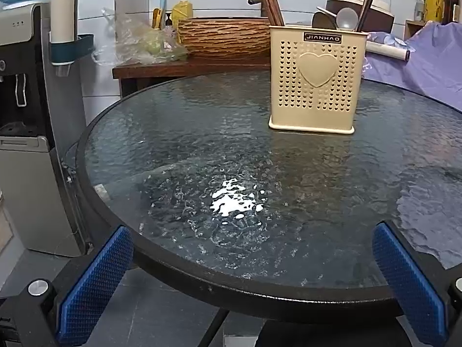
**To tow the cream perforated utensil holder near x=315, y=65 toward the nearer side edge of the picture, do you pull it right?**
yes

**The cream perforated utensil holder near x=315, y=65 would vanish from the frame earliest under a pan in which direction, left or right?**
left

